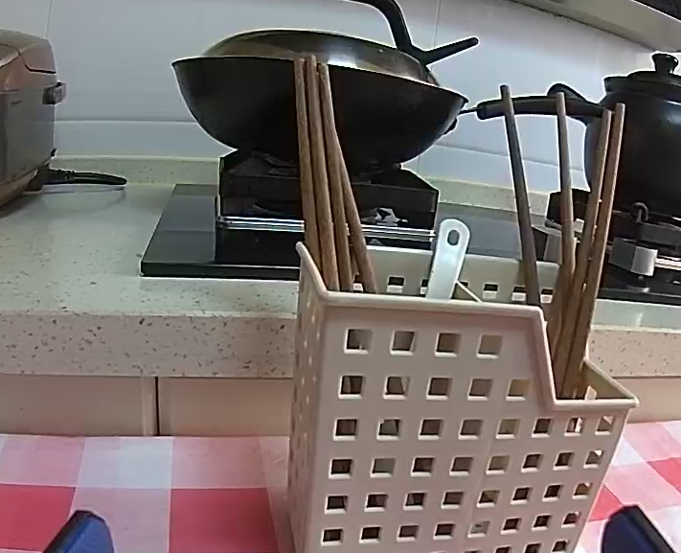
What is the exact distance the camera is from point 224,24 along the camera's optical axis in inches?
32.99

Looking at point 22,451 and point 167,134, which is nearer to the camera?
point 22,451

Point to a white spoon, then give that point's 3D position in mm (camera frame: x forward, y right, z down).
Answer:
(447, 260), at (285, 52, -8)

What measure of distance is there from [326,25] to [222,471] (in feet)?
2.422

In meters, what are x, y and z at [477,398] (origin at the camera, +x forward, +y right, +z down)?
(0.224, 0.054, 0.047)

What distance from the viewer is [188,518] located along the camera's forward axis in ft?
0.955

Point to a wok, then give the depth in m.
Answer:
[393, 107], 0.511 m

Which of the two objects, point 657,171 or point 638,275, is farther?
point 657,171

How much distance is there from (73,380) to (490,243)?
17.30 inches

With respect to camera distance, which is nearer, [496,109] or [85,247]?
[85,247]

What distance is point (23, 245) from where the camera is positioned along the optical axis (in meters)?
0.447

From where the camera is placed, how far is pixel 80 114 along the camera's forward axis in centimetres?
82.8

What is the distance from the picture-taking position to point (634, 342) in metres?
0.396

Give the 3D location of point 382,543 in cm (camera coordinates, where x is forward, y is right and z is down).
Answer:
(23.9, 1.8, 11.6)

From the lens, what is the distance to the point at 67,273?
1.239 feet

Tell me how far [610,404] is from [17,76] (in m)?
0.597

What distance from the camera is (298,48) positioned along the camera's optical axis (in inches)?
20.14

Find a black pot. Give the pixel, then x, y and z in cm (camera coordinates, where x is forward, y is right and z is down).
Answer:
[658, 140], at (66.1, 39.8, -18.3)

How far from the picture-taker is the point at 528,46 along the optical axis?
943mm

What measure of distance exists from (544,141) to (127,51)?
71.9 cm

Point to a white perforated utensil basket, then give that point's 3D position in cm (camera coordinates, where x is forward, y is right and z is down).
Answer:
(438, 447), at (22.7, 3.9, 6.8)
